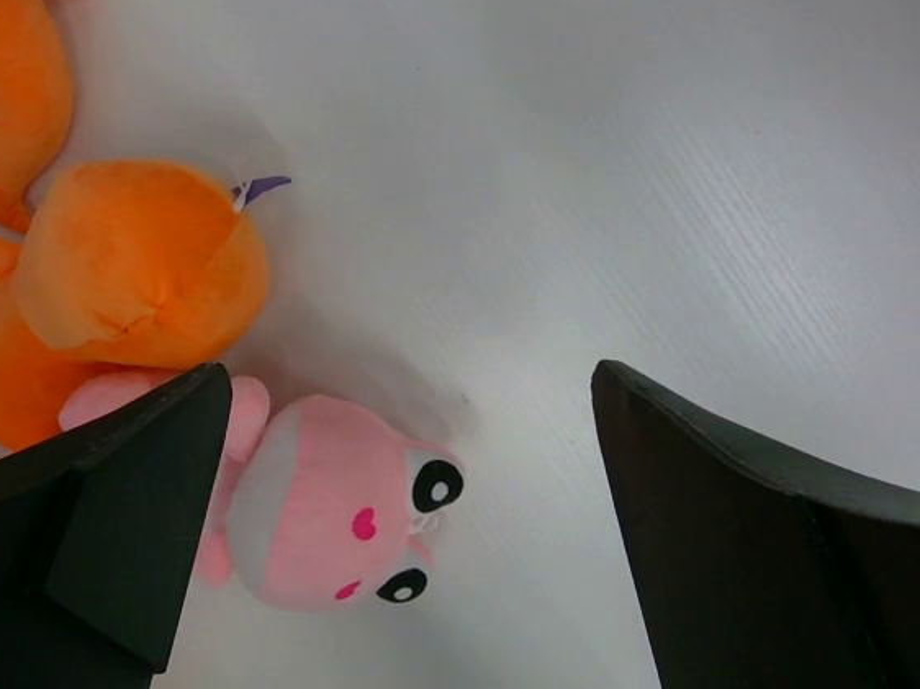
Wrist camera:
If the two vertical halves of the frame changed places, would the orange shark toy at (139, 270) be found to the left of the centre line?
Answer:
no
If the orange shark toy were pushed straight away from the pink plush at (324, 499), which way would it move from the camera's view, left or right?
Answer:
left
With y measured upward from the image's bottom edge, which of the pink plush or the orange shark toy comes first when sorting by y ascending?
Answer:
the pink plush
